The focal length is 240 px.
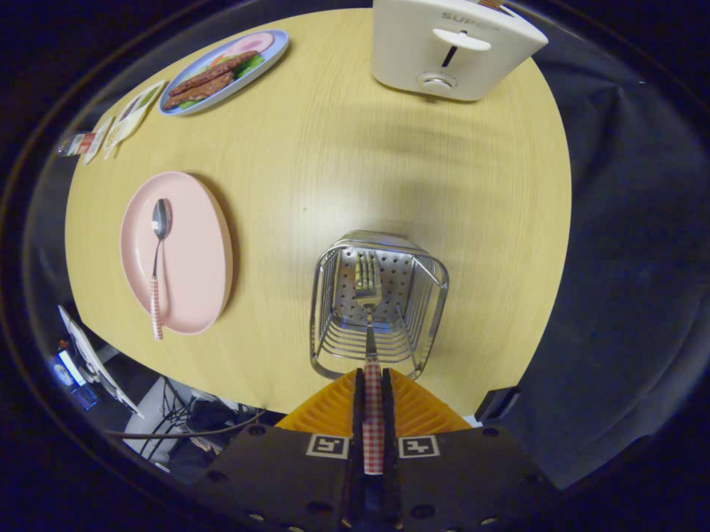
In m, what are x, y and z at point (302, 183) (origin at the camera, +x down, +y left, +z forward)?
(-0.094, 0.054, 0.222)

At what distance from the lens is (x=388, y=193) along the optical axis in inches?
8.67

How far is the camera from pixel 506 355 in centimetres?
25.8

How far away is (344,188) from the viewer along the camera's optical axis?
0.221 m

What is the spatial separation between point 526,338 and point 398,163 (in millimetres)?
301

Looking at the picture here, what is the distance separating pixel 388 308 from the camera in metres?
0.238

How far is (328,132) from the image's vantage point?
20.6cm

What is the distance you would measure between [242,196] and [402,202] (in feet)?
0.555

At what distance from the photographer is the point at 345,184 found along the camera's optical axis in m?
0.220

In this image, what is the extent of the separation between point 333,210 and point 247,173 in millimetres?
112

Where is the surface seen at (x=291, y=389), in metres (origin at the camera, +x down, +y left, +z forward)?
(0.202, 0.098, 0.291)

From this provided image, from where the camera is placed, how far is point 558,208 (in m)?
0.204

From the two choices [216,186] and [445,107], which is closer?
[445,107]

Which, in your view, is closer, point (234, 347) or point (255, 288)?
point (255, 288)

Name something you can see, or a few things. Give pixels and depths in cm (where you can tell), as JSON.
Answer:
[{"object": "spoon", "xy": [161, 221]}, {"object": "wire cutlery holder", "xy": [384, 308]}, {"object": "pink plate", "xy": [198, 251], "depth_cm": 24.3}, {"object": "blue oval plate", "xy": [272, 55]}, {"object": "wooden bench", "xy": [361, 162], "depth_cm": 21.4}, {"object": "cream-coloured toaster", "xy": [453, 48]}]

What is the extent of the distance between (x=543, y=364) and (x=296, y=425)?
0.396 m

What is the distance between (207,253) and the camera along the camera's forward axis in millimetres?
243

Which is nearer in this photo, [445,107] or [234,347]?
[445,107]
